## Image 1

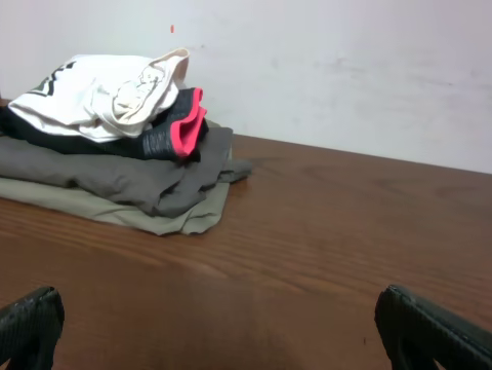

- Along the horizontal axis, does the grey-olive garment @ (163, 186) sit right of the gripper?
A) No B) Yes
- A)
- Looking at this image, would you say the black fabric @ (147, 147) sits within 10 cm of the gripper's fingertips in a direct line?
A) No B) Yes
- A)
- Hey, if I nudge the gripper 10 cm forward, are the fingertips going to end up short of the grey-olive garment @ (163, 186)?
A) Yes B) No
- A)
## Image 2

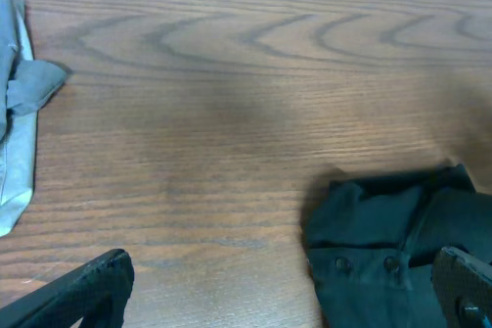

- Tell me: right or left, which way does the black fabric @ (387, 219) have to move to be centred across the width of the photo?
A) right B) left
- B)
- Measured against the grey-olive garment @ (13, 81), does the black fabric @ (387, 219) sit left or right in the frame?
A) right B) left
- A)
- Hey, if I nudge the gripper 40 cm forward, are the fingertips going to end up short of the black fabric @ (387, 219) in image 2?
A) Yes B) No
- B)
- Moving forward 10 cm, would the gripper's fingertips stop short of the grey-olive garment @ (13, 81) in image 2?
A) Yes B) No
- A)
